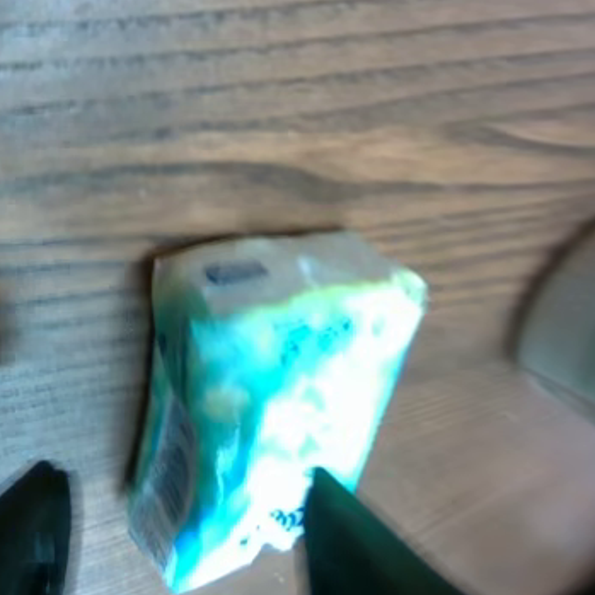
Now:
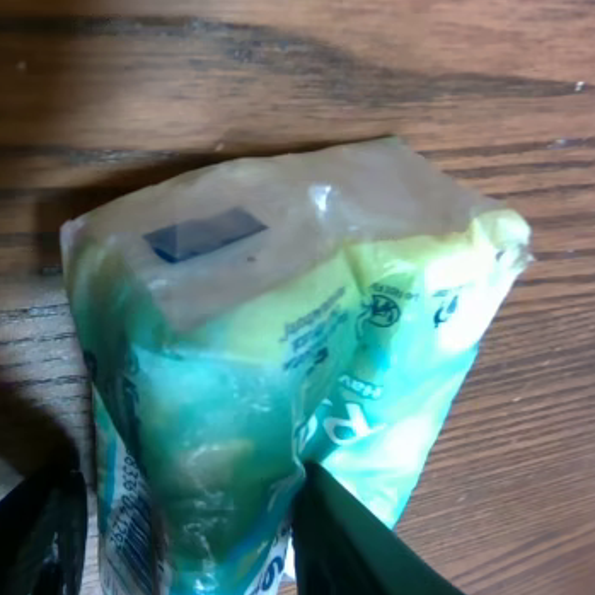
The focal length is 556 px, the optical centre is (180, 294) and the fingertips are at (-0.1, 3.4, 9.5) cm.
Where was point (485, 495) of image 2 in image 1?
[412, 470]
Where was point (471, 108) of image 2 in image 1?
[385, 200]
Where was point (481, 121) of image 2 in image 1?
[391, 208]
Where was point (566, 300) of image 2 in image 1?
[451, 316]
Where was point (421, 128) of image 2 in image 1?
[357, 213]
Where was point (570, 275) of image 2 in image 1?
[450, 298]
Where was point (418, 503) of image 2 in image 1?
[368, 479]
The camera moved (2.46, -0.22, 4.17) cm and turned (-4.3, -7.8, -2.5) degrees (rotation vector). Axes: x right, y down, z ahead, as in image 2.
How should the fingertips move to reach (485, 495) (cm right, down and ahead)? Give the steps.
In image 1: (412, 470)
Lens distortion: small
Corrected for the turn = (412, 470) rotated by (4.3, 7.8, 2.5) degrees = (493, 447)
Disparity in y = 447 - 495 = -48 px
Pixels from centre = 447 - 294 = 153 px
Depth = (focal length · move down - pixels from centre · move ahead) / disparity = (556 · (-0.22) - 153 · 4.17) / (-48) = (-122.32 - 638.01) / (-48) = -760.33 / (-48) = 15.8 cm
Right of the camera ≈ 8.8 cm
Down from the camera ≈ 5.8 cm
Offset = (right, down, depth) - fingertips = (8.8, 5.8, 15.8) - (-0.1, 3.4, 9.5) = (8.9, 2.4, 6.3) cm
Would closing now pinch that exact spot? no
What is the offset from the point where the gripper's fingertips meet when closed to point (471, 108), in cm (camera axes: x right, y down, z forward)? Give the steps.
In image 1: (385, 200)
Lens distortion: small
Corrected for the turn = (385, 200) rotated by (4.3, 7.8, 2.5) degrees = (486, 160)
Disparity in y = 160 - 108 = 52 px
Pixels from centre = 160 - 294 = -134 px
Depth = (focal length · move down - pixels from centre · move ahead) / disparity = (556 · (-0.22) - (-134) · 4.17) / 52 = (-122.32 - (-558.78)) / 52 = 436.46 / 52 = 8.4 cm
Right of the camera = (x - centre x) · depth / focal length = (471 - 180) · 8.4 / 556 = 4.4 cm
Down from the camera = (y - centre y) · depth / focal length = (108 - 294) · 8.4 / 556 = -2.8 cm
Offset = (right, down, depth) - fingertips = (4.4, -2.8, 8.4) - (-0.1, 3.4, 9.5) = (4.5, -6.2, -1.1) cm
Would closing now pinch that exact spot? no
